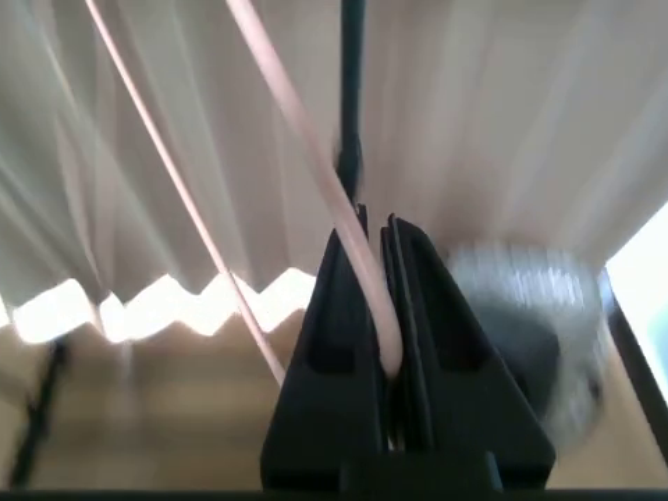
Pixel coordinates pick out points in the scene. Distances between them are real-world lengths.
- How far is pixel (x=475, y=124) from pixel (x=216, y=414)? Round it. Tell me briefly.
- The distance separating pixel (x=475, y=124) and pixel (x=216, y=414) is roughly 0.87 m.
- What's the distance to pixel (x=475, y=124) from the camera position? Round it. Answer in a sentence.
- Relative to the camera, pixel (x=475, y=124) sits at a depth of 0.82 m.
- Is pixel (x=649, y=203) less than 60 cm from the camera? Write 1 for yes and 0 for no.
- 0
